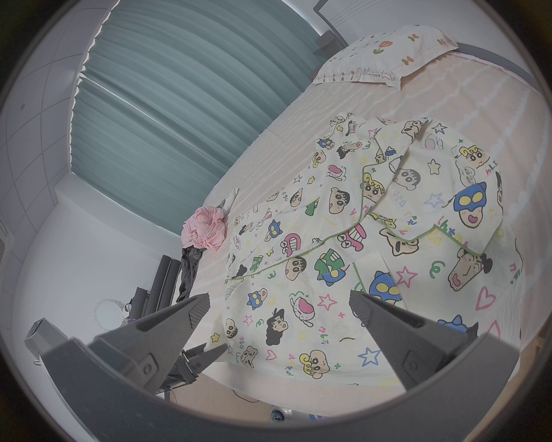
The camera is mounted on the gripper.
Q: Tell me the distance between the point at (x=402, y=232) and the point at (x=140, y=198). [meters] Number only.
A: 2.752
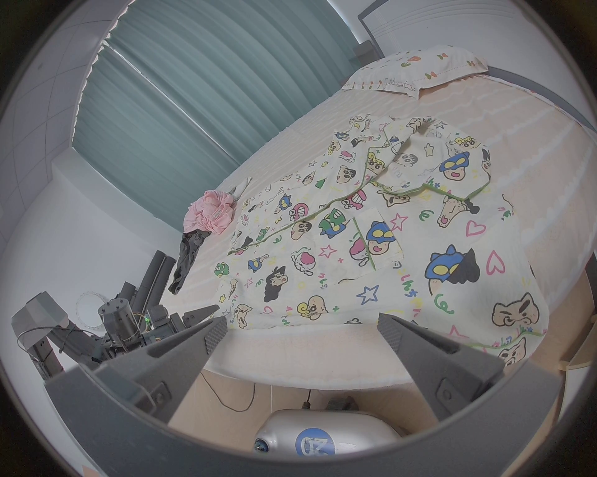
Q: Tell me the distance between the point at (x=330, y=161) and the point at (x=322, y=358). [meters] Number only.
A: 0.398
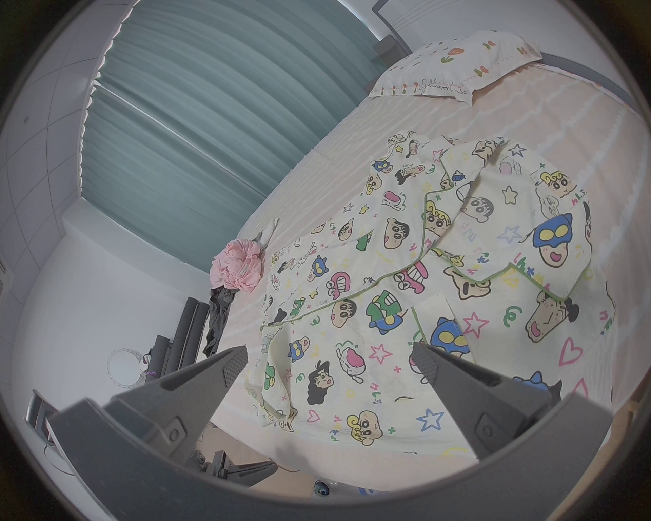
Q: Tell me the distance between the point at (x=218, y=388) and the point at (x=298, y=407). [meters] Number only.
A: 0.229
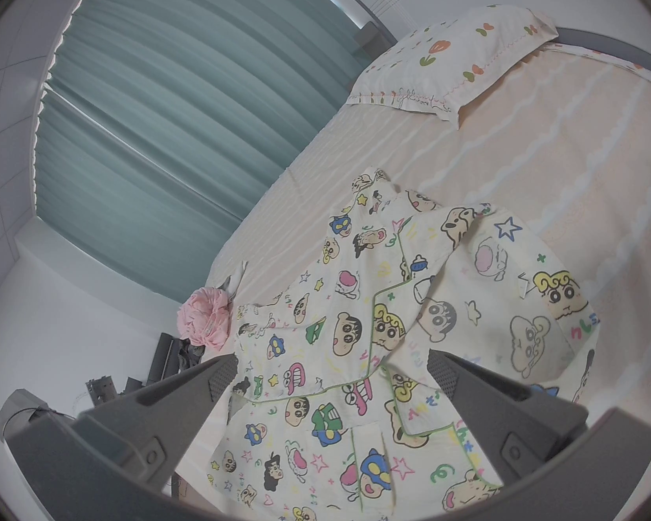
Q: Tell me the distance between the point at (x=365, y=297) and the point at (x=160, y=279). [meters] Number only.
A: 2.632
